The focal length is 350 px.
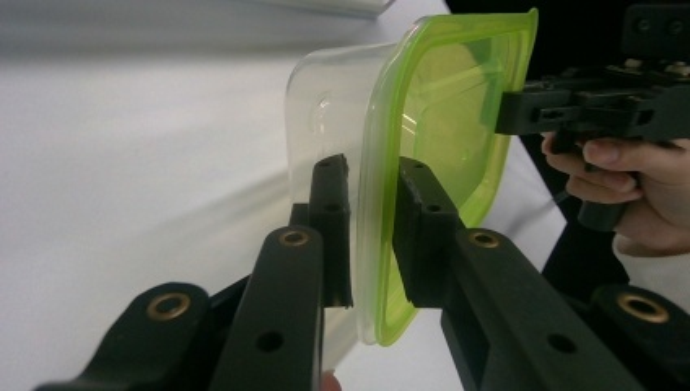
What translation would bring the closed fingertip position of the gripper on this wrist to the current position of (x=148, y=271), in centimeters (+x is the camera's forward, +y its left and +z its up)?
(3.3, 8.4, -3.5)

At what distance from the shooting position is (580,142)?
0.767 feet

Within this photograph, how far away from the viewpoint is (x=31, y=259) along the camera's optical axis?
119mm

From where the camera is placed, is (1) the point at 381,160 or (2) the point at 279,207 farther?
(2) the point at 279,207

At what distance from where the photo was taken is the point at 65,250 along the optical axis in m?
0.13

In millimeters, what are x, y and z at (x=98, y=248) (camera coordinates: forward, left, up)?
(133, 94, -20)

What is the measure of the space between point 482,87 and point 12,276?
211mm

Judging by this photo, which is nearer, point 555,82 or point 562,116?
point 562,116

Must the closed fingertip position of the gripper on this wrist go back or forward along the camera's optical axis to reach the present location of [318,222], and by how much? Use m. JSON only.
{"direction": "back", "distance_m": 0.024}

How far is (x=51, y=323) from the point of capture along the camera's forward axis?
0.12 metres

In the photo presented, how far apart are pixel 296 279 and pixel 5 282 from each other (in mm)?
113

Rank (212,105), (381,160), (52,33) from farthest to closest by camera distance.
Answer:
(212,105)
(52,33)
(381,160)

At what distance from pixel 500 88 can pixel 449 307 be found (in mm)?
152

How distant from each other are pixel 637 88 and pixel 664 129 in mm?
29

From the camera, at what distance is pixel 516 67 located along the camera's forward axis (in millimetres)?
190

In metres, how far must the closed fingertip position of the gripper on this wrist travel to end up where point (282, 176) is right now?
0.10

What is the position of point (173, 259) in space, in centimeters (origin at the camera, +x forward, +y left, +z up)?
(14.9, 7.3, -2.7)

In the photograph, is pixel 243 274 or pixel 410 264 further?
pixel 243 274

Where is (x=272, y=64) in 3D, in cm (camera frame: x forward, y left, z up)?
(23.1, 4.7, 8.6)

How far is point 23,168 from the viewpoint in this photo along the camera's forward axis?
127mm

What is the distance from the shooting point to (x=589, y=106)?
19.0 cm

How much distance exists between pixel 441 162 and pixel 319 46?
0.14 metres

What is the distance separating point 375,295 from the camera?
0.362 feet

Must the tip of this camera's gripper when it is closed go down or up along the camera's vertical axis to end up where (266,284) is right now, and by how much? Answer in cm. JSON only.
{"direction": "down", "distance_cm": 2.0}

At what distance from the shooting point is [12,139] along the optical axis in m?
0.13

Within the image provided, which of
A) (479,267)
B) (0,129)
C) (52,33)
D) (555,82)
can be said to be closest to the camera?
(479,267)

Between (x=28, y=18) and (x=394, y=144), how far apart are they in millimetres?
164
